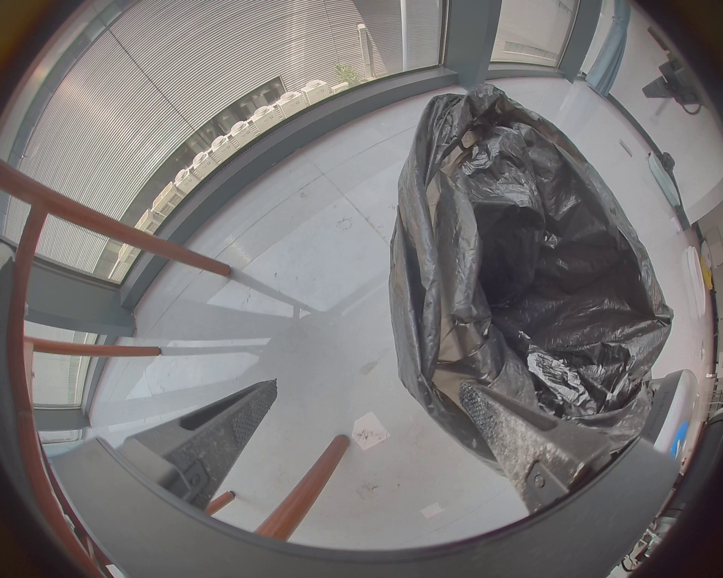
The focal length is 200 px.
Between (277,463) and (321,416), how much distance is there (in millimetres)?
156

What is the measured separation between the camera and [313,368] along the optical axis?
322 mm

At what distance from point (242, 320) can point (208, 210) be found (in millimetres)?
313

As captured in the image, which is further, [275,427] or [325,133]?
[325,133]

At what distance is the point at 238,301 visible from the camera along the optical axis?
0.368 m

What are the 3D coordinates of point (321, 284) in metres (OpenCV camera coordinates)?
(-0.071, -0.010, 0.353)

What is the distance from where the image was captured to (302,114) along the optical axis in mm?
405

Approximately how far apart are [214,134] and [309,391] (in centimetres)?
61.6

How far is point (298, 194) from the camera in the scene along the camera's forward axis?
1.332 feet

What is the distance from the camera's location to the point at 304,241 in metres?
0.377

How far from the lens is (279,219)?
39.7 centimetres

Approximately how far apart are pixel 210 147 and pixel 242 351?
497mm

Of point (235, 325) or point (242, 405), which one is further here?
point (235, 325)

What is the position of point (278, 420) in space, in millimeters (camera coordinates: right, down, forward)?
(-154, 244, 307)

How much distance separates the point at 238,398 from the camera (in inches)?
2.70

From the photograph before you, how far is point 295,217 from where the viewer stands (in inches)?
15.46

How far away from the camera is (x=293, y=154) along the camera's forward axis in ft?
1.438

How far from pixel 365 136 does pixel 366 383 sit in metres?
0.561

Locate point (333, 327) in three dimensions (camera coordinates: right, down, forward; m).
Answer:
(-0.047, 0.064, 0.333)

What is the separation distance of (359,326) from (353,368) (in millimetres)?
71

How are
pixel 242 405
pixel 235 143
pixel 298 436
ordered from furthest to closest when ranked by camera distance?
pixel 235 143
pixel 298 436
pixel 242 405

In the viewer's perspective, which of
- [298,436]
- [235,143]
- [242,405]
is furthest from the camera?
[235,143]

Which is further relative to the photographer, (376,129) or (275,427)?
(376,129)
